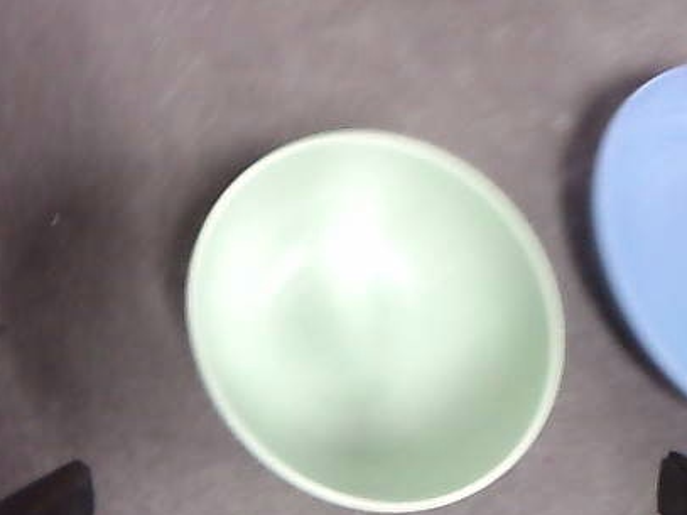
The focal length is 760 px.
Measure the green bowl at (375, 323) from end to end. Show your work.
Physical size ≈ 13.6 cm
Opposite edges: (375, 132), (375, 510)
Apparent size = 510 - 132 = 378 px
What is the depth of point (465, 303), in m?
0.313
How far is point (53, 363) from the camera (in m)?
0.277
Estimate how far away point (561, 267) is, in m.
0.362
